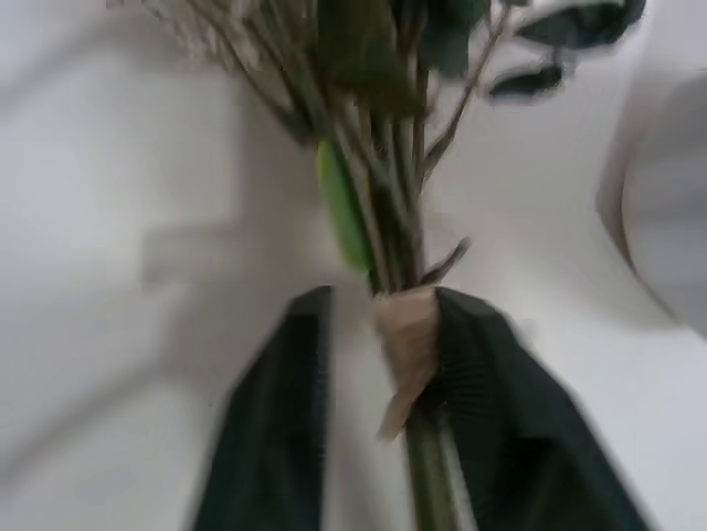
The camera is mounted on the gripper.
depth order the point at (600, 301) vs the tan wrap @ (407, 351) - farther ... point at (600, 301)
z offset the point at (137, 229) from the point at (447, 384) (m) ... 0.046
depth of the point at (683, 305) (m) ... 0.139
